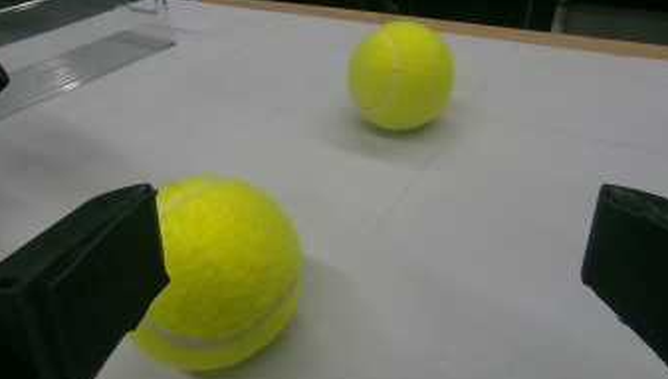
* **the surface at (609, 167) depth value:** 23.9 centimeters
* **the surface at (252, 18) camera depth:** 50.3 centimeters
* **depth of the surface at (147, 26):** 41.2 centimeters
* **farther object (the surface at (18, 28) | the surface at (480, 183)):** the surface at (18, 28)
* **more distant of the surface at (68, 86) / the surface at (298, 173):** the surface at (68, 86)
